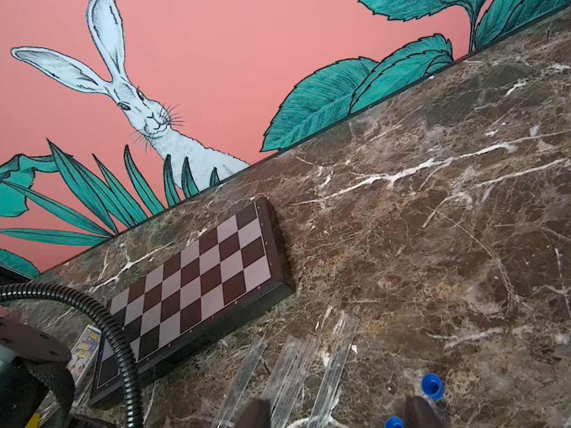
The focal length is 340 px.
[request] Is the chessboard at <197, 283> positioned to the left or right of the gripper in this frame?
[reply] left
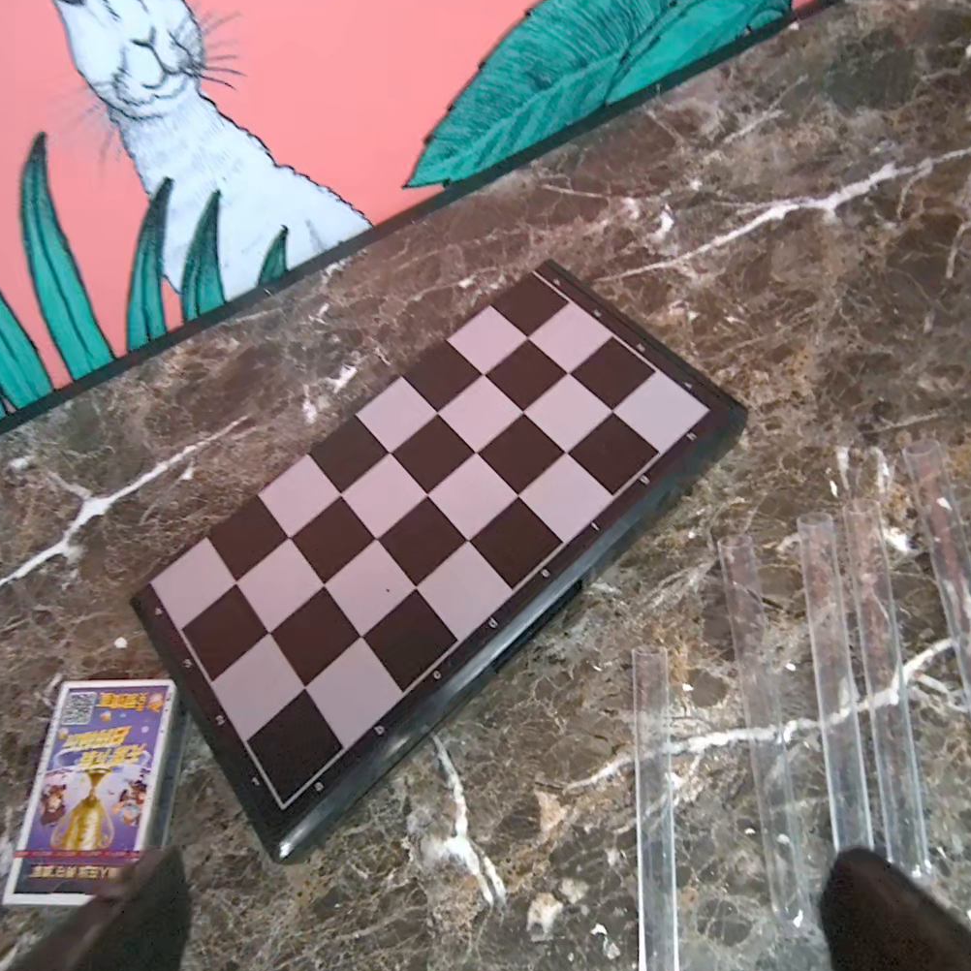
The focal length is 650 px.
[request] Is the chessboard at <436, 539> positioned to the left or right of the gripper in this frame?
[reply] left
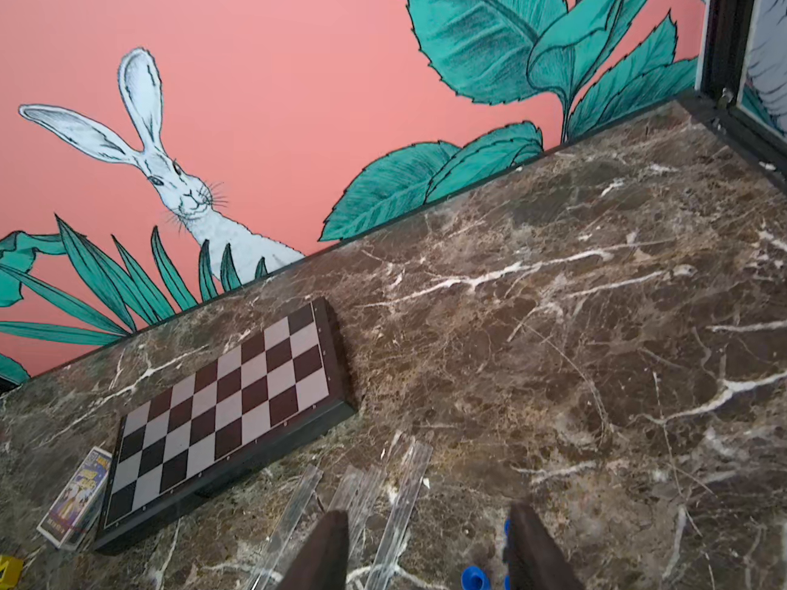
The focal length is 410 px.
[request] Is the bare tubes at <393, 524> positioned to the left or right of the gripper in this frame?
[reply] left
